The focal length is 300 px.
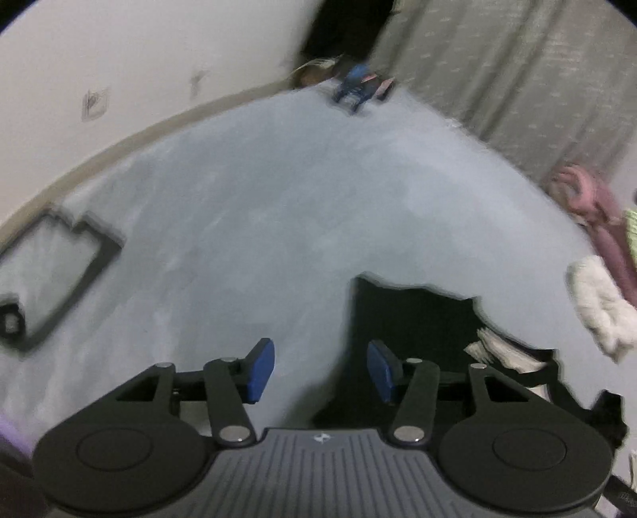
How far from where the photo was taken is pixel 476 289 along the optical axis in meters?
0.339

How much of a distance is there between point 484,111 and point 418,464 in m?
2.414

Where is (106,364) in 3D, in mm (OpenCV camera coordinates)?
(-127, 52, 136)

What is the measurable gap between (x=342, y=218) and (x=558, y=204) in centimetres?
226.9

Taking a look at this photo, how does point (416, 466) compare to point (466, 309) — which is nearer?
point (416, 466)

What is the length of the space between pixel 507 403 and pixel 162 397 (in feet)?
0.311

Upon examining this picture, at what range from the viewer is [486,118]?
174.8 centimetres

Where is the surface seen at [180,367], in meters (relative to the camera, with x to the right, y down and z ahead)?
(-0.084, 0.054, 0.158)

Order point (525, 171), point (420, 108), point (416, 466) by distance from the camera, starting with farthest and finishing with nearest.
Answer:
point (525, 171)
point (420, 108)
point (416, 466)

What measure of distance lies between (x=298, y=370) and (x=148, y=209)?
17.6cm

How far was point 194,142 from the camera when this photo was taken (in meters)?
0.294

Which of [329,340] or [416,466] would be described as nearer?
[416,466]

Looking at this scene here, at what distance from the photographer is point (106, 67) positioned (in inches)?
21.82

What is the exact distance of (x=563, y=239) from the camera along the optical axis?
2.503 feet

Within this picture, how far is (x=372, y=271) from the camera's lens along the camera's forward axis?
11.07 inches

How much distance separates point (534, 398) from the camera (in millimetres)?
63

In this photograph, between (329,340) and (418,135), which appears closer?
(329,340)

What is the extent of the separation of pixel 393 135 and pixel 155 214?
1.907 feet

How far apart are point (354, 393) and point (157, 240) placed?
0.597 ft

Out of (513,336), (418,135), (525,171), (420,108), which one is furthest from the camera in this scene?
(525,171)

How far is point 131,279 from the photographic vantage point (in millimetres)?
176

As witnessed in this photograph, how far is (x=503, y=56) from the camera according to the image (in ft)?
4.524

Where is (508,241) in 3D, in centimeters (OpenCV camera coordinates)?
(36.8, -7.0, 49.5)
